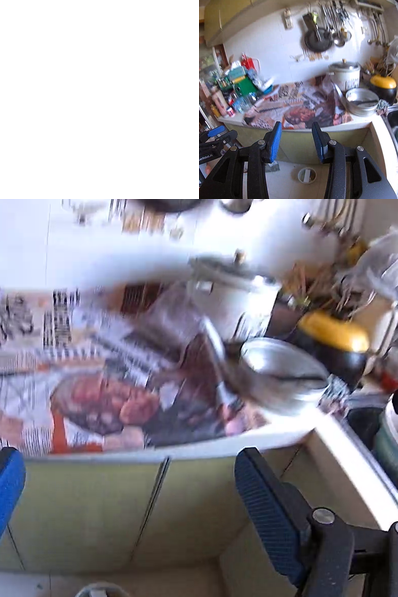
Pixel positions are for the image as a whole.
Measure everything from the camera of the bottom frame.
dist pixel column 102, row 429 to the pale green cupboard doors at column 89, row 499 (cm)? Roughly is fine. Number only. 21
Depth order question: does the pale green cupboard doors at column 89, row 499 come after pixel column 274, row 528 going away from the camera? yes
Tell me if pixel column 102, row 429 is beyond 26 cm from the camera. yes
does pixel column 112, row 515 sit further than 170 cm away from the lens no
